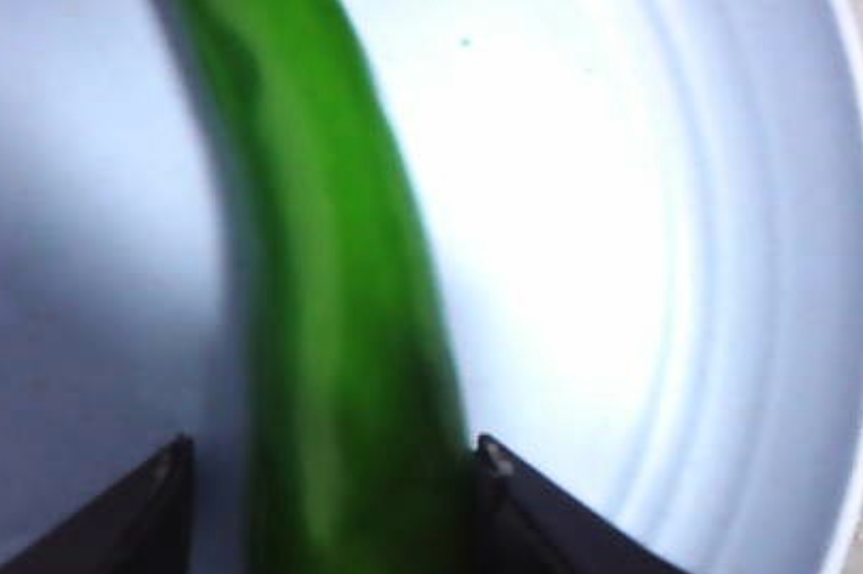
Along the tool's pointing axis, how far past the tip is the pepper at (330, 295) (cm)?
1.3 cm
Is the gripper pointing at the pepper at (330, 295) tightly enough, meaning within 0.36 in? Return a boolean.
False
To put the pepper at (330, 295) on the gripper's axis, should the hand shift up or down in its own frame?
Up
